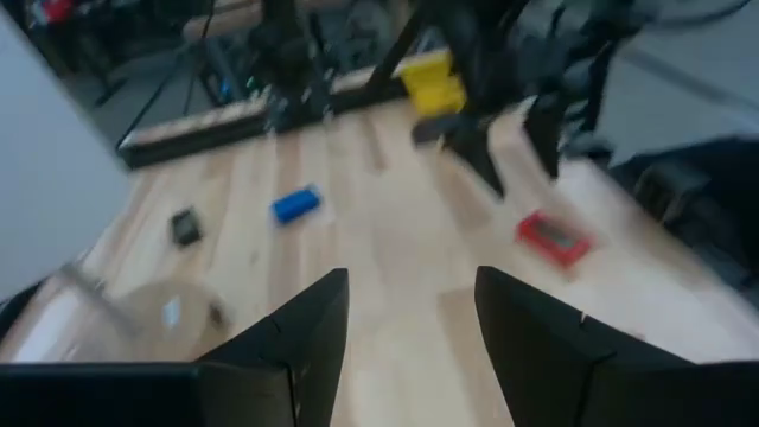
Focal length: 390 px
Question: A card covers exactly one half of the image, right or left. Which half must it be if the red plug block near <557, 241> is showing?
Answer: left

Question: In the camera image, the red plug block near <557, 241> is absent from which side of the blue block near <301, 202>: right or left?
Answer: left

